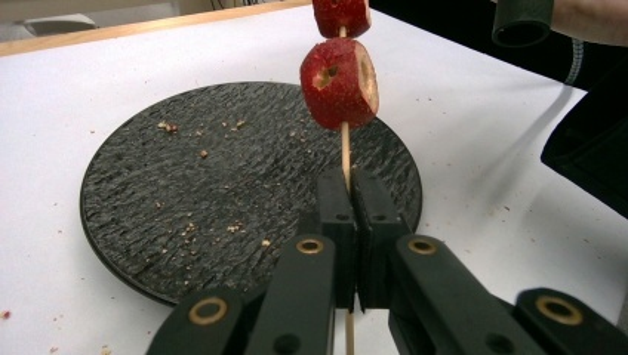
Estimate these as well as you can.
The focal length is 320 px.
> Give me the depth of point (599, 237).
22.2 centimetres
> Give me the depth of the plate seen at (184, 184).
20.5 centimetres
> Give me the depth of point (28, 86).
28.5 centimetres
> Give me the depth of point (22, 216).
18.9 centimetres
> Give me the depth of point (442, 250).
7.0 centimetres
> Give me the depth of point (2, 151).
22.5 centimetres
